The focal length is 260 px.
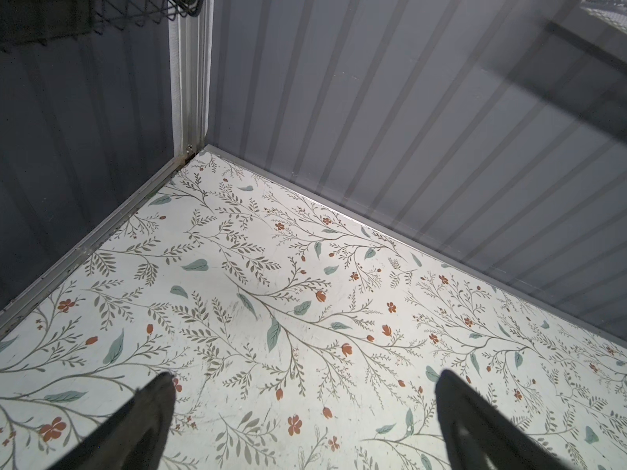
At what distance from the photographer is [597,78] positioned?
34.0 cm

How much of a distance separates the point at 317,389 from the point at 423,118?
388 mm

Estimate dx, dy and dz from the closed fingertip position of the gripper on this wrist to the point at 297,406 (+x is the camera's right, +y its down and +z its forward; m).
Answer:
(-0.014, 0.123, 0.191)

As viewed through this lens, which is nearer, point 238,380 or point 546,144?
point 238,380

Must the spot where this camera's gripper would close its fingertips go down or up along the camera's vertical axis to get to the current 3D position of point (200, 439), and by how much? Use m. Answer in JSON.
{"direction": "down", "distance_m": 0.126}

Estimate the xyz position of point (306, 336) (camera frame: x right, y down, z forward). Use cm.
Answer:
(-0.9, 12.1, 33.6)

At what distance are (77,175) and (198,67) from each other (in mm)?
241

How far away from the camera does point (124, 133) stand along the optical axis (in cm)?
35.8

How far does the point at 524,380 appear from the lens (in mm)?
416

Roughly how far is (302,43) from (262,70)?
0.076 m

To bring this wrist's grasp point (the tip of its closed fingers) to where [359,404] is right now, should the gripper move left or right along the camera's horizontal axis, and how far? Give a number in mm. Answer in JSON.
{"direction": "right", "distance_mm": 57}

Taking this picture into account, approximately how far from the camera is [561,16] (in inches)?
12.29

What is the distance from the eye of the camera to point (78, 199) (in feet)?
1.060

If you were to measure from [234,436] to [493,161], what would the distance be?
1.634ft

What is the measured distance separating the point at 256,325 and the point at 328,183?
0.304 meters

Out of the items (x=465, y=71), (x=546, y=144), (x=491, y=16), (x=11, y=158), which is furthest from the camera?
(x=546, y=144)

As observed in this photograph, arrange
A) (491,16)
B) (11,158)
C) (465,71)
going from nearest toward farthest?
(11,158)
(491,16)
(465,71)

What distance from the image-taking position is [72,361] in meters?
0.240

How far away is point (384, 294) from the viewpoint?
0.422 metres

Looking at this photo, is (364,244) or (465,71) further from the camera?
(364,244)

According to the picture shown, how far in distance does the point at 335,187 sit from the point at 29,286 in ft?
1.530

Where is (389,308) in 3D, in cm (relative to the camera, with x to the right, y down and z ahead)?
(11.6, 10.5, 41.0)

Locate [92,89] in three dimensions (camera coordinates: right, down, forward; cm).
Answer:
(-24.7, -15.2, 28.5)

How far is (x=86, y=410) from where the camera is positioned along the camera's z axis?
22.4cm

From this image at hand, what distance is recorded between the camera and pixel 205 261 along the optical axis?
348mm

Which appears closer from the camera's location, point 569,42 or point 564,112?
point 569,42

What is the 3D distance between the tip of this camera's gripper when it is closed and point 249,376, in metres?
0.223
